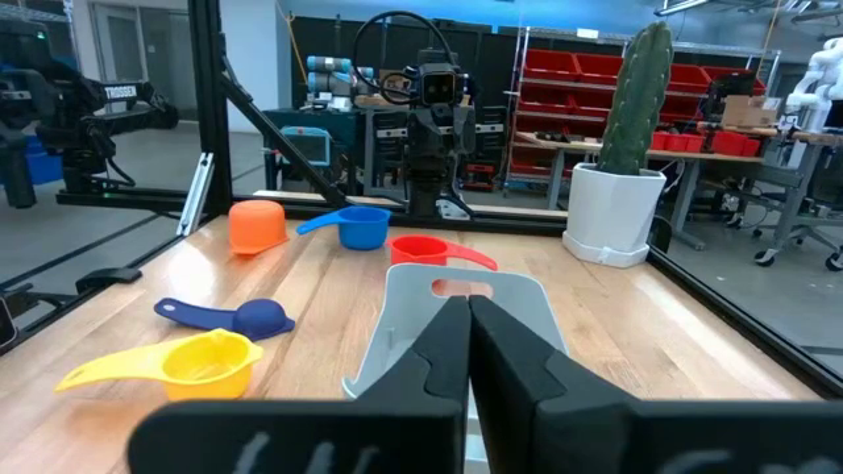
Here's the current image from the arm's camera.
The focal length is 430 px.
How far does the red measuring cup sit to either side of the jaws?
The off-center distance of the red measuring cup from the gripper centerline is 1.2 centimeters to the left.
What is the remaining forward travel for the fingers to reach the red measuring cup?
In the gripper's forward direction, the gap from the tips to the red measuring cup measures 42.0 centimeters.
